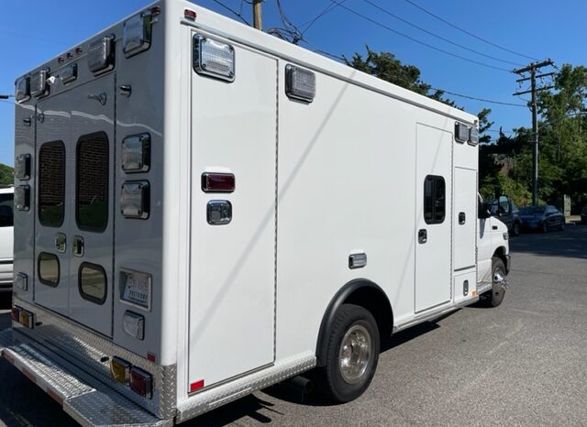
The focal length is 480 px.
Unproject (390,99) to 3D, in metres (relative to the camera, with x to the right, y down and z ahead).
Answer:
(0.89, -1.05, 4.44)

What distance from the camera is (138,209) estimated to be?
2.81 m

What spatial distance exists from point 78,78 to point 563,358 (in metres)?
5.38

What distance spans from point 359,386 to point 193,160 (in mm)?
2450

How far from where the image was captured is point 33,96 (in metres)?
3.99

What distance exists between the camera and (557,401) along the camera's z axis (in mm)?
4105

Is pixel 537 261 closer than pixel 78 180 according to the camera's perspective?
No

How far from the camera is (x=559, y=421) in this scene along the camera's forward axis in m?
3.74

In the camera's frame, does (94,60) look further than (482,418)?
No

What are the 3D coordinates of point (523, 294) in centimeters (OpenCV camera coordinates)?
(407, 144, 857)

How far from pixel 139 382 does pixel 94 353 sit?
2.47 ft

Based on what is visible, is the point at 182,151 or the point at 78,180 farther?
the point at 78,180

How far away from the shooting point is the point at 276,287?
3.29 metres

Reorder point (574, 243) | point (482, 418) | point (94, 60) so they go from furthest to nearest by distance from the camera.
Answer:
point (574, 243) → point (482, 418) → point (94, 60)

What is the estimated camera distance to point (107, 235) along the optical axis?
315cm

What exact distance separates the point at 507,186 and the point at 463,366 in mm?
34919

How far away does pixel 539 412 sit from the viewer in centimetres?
389

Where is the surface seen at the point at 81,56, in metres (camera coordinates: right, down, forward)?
(-1.49, -1.10, 3.38)

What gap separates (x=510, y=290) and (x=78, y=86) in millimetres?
8208

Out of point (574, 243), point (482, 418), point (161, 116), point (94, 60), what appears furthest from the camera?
point (574, 243)

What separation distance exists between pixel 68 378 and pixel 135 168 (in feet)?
5.07

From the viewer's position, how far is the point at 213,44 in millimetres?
2854

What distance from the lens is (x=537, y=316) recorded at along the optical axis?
276 inches
